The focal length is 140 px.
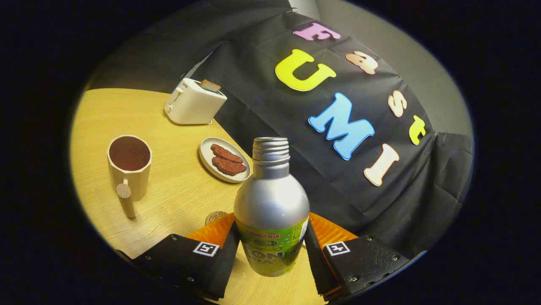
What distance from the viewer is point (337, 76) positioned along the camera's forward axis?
0.600 meters

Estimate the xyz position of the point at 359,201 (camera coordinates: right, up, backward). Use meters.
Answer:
(0.518, -0.303, -0.695)

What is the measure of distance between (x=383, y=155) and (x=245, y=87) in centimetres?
90.9

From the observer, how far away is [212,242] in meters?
0.077

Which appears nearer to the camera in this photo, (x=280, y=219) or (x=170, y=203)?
(x=280, y=219)

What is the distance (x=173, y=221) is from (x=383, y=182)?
0.966 metres

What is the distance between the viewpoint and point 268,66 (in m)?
0.640

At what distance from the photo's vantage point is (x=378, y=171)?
24.92 inches

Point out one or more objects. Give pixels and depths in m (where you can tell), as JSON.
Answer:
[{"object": "toaster", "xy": [195, 103], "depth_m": 0.395}, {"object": "round coaster", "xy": [215, 216]}, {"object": "cup", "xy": [128, 167]}]

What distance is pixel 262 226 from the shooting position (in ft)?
0.287

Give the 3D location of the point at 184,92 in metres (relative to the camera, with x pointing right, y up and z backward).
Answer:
(-0.308, 0.260, -0.351)

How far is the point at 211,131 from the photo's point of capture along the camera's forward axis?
59.9cm

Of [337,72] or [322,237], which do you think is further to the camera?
[337,72]

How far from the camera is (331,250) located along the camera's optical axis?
0.064m

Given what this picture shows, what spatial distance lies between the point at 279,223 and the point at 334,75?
85.3 centimetres

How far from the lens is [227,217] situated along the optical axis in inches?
4.88

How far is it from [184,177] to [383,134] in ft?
3.120

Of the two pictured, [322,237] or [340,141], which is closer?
[322,237]
